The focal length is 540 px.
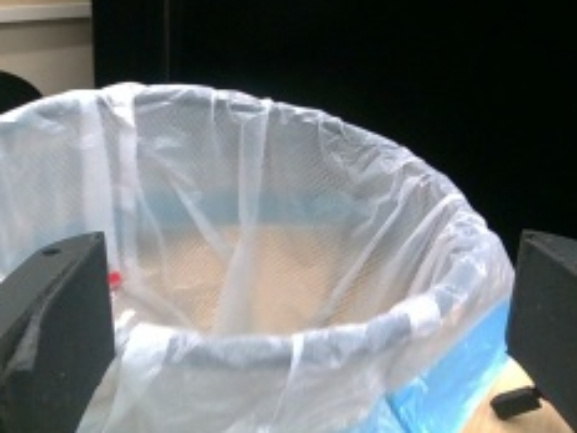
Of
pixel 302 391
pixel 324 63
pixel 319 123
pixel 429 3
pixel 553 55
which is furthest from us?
pixel 324 63

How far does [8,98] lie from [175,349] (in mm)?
858

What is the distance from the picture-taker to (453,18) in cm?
124.5

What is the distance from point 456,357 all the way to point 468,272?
3.4 cm

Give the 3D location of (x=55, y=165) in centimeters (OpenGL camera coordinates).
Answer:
(-12.9, 2.8, -29.2)

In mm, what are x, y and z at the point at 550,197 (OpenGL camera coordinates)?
(597, 42, -1264)

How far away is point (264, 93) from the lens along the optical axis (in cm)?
157.0

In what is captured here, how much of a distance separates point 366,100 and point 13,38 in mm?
992

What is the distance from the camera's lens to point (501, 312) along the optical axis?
22.9 centimetres

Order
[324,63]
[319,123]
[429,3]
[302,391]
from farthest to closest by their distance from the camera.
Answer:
[324,63] > [429,3] > [319,123] > [302,391]

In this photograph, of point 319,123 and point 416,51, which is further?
point 416,51

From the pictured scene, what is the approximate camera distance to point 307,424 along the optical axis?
16.1 centimetres

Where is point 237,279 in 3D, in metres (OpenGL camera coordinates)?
(-0.037, -0.045, -0.380)

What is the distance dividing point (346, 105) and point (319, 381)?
1.36 metres

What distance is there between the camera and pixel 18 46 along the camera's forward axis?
58.52 inches

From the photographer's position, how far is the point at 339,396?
164 mm

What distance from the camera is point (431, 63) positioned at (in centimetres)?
130.6

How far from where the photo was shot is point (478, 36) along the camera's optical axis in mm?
1230

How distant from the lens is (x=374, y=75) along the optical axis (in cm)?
138.9

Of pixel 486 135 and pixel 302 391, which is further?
pixel 486 135

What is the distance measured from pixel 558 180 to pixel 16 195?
122.9 cm

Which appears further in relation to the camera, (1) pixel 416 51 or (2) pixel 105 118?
(1) pixel 416 51

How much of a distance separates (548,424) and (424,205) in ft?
1.16
